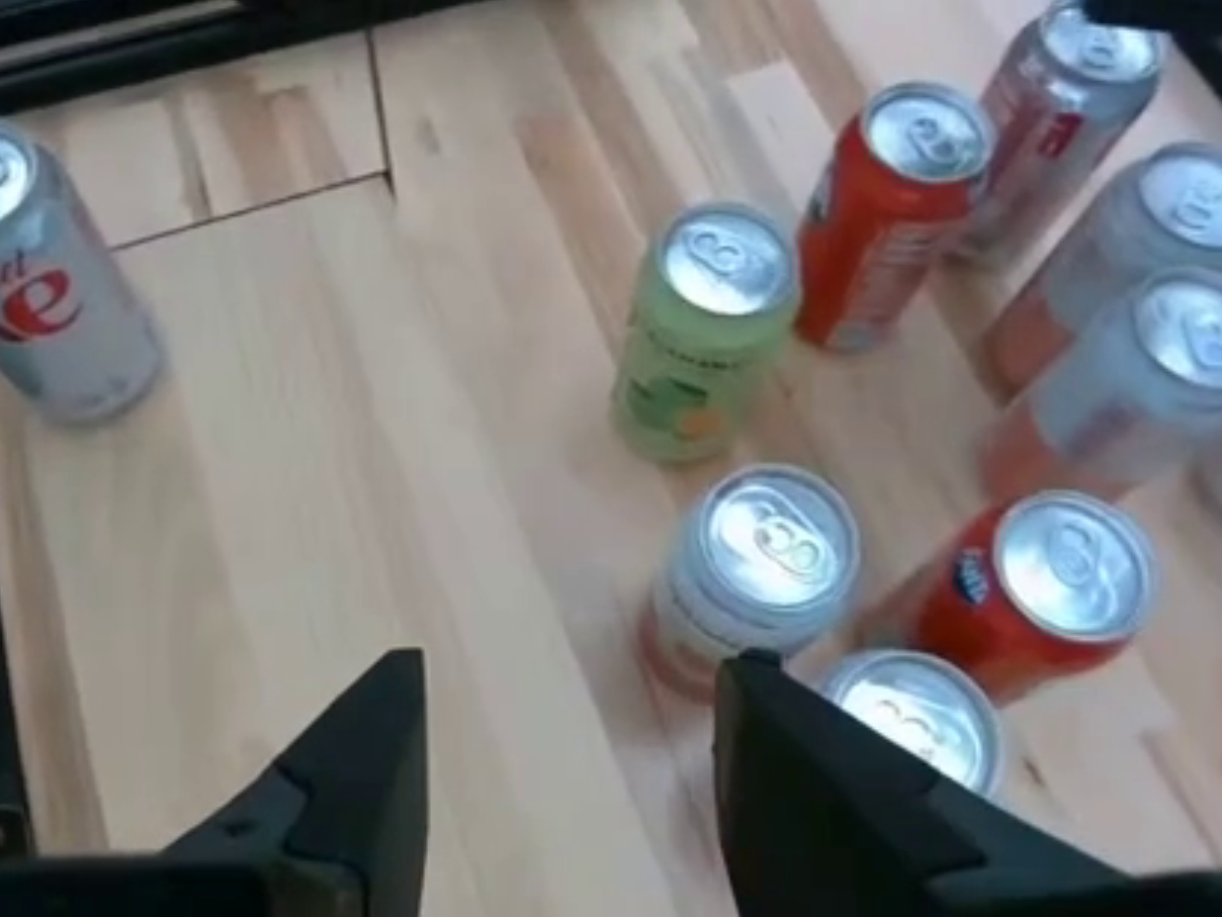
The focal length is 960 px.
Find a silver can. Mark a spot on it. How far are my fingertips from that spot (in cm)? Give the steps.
Where the fingertips would meet: pixel (583, 695), depth ≈ 10.9 cm
Silver can: pixel (757, 577), depth ≈ 32.7 cm
Forward = object depth - fingertip depth = 32.7 - 10.9 = 21.8 cm
Right of the fingertips ≈ 8.1 cm
Down from the fingertips ≈ -0.3 cm
Straight-line distance = √(forward² + right² + down²) = √(21.8² + 8.1² + (-0.3)²) = 23.3 cm
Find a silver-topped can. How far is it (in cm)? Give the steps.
Pixel: (719, 280)
Edges: (631, 316), (775, 350)
Size in pixels = √((775 - 631)² + (350 - 316)²) = 148 px
Real size ≈ 6.0 cm
Depth = focal length × real size / size in pixels = 960 × 6.0 / 148 = 38.9 cm
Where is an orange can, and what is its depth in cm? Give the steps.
Pixel: (1021, 603)
Edges: (959, 537), (1075, 673)
Size in pixels = √((1075 - 959)² + (673 - 537)²) = 179 px
Real size ≈ 5.8 cm
Depth = focal length × real size / size in pixels = 960 × 5.8 / 179 = 31.1 cm
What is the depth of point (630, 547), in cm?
45.8
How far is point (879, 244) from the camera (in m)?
0.416
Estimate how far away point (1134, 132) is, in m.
0.547
